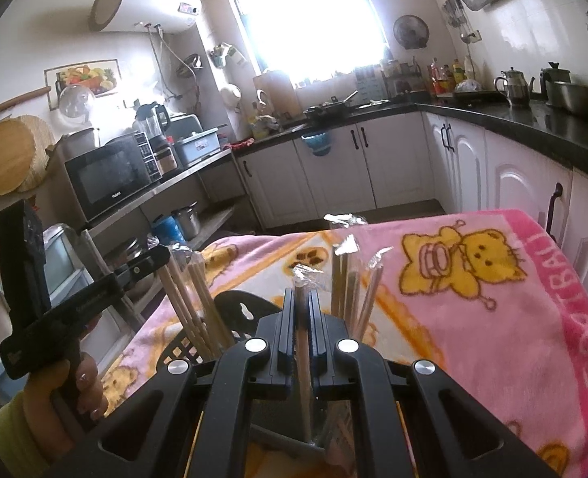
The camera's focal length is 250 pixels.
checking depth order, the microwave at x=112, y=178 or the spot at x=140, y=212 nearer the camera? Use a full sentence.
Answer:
Measured from the camera, the closer of the microwave at x=112, y=178 and the spot at x=140, y=212 is the microwave at x=112, y=178.
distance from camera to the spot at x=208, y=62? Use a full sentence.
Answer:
The estimated depth of the spot at x=208, y=62 from the camera is 153cm.
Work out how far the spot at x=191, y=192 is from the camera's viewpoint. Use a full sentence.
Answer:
The spot at x=191, y=192 is at a depth of 172cm.
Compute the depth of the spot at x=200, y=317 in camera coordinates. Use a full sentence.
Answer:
The camera is separated from the spot at x=200, y=317 by 21cm.
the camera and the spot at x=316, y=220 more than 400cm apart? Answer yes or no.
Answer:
No
